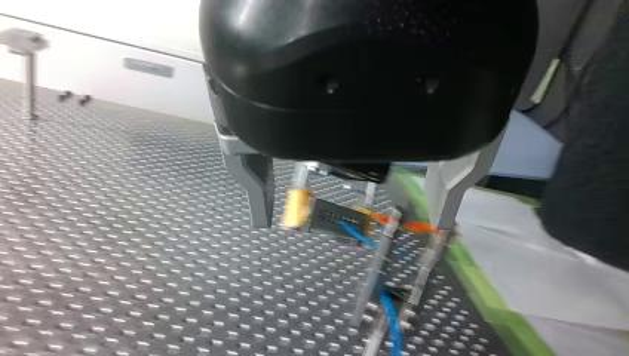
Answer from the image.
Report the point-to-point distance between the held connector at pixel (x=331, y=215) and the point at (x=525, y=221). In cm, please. 60.7cm
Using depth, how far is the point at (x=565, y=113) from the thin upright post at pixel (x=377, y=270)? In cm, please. 117.9cm
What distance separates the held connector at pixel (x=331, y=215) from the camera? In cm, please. 31.6cm
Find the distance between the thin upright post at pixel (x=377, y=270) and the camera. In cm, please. 20.2cm
